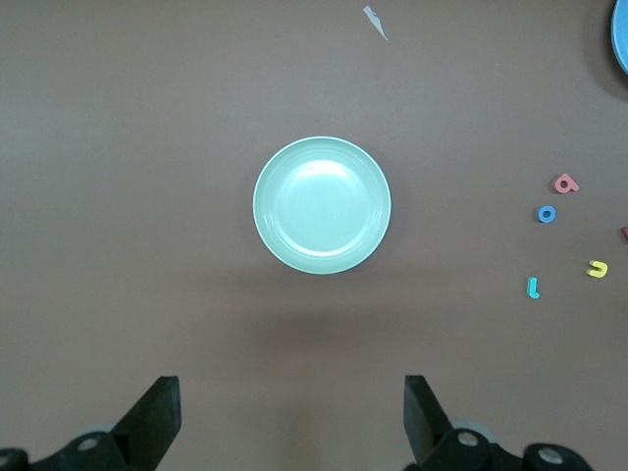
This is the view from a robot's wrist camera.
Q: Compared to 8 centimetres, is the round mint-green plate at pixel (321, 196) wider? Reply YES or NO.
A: YES.
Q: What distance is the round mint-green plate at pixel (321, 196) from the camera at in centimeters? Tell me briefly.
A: I'd say 56.3 centimetres.
